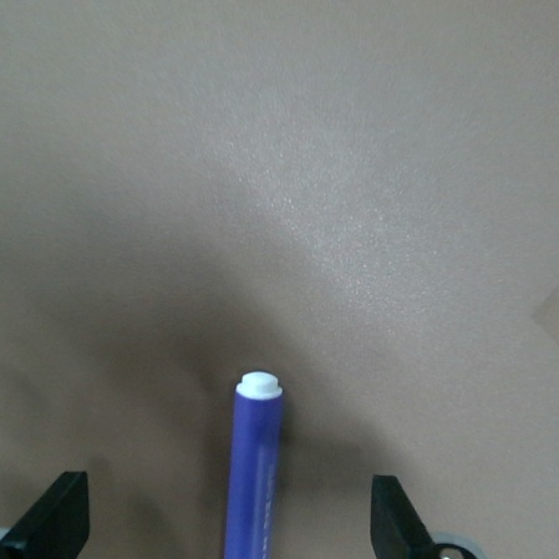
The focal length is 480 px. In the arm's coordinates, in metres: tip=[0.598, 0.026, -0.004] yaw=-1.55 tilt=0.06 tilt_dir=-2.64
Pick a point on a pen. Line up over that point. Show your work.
Pen: pixel (252, 492)
Where the gripper would land: (231, 486)
Offset right in the image ≈ 0.008 m
Offset up in the image ≈ 0.000 m
Image right, in the arm's axes = (cos(yaw), sin(yaw)) = (cos(-1.55), sin(-1.55)) = (0.021, -1.000)
Image up, in the arm's axes = (-sin(yaw), cos(yaw)) = (1.000, 0.021)
Move = offset right * image right + offset up * image up = 0.008 * (0.021, -1.000) + 0.000 * (1.000, 0.021) = (0.000, -0.008) m
Target = tip + move = (0.598, 0.026) + (0.000, -0.008) = (0.598, 0.018) m
Length of the move = sqrt(0.000^2 + (-0.008)^2) = 0.008 m
Already lined up (within 0.02 m)? 0.008 < 0.02, so yes
